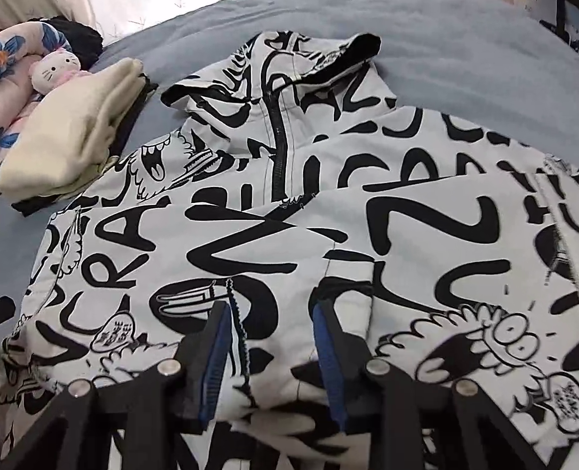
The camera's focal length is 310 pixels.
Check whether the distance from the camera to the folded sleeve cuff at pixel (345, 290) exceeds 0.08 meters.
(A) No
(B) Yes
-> (B)
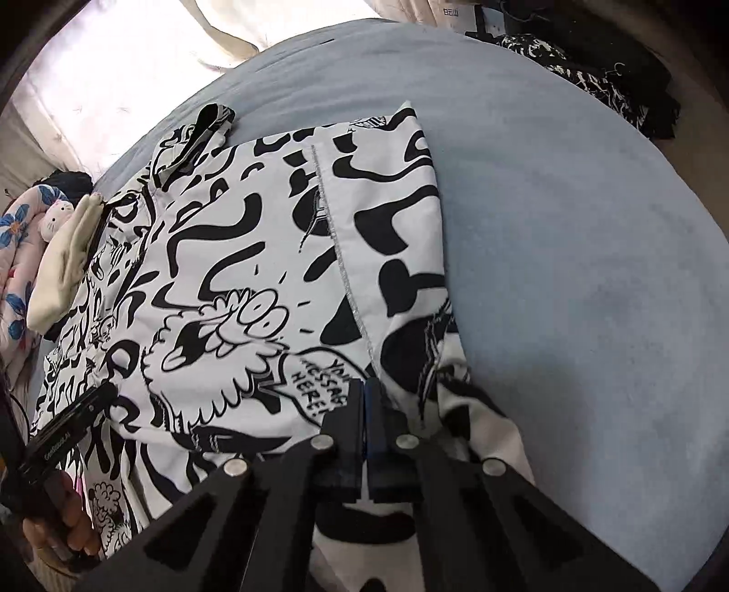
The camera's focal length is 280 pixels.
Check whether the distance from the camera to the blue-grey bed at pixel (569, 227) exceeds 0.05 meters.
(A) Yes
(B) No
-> (A)
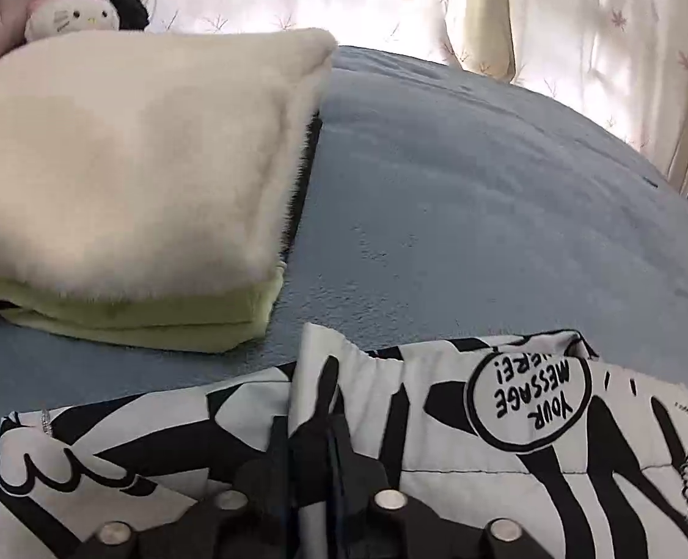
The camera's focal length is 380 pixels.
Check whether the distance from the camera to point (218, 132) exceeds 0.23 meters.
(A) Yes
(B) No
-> (B)
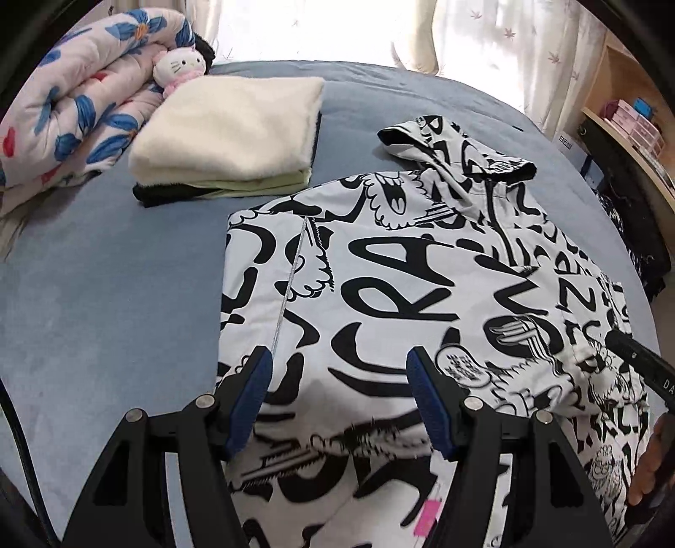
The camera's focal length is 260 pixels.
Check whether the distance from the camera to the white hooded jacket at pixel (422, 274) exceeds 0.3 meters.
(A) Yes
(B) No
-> (B)
